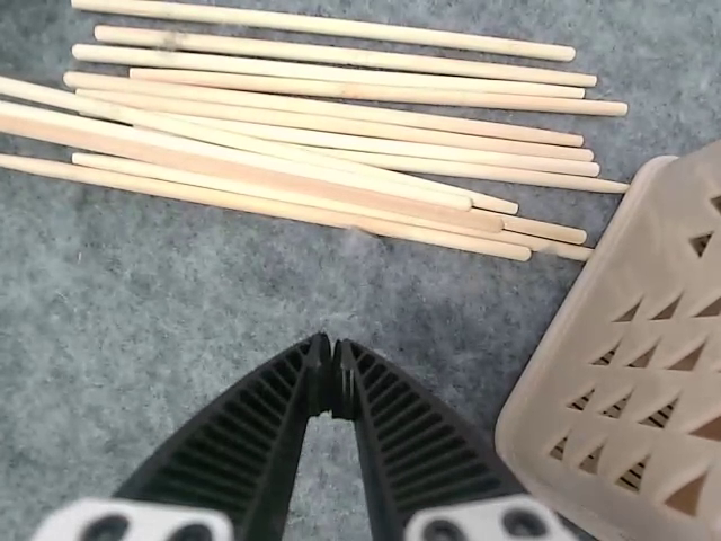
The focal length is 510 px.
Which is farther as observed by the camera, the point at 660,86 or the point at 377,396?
the point at 660,86

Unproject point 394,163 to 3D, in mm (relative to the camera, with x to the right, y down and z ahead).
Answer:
(15, -38, 194)

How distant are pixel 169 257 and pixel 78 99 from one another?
6.5 cm

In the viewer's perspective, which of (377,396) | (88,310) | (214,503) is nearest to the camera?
(214,503)

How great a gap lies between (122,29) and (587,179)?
187 millimetres

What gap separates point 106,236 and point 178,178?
0.105 feet

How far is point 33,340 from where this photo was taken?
0.565 ft

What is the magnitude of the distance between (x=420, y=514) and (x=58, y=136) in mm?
175

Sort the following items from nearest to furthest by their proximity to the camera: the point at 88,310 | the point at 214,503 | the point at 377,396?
the point at 214,503, the point at 377,396, the point at 88,310

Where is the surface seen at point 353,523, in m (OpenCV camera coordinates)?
(0.000, 0.088, 0.175)

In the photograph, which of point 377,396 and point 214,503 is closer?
point 214,503

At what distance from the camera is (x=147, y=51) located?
0.191m

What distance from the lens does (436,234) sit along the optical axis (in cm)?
19.1

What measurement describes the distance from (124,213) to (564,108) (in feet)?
0.572

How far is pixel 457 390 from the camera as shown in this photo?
0.609ft

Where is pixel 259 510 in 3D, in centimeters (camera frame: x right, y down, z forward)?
(-1.5, 3.9, 8.1)

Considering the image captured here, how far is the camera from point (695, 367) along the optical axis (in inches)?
4.65

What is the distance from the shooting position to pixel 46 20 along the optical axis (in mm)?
191

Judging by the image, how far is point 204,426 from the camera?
0.095 m

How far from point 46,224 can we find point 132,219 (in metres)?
0.028

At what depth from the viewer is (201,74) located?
7.56 inches

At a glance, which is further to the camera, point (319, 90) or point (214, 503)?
point (319, 90)

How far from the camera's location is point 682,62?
0.721 feet
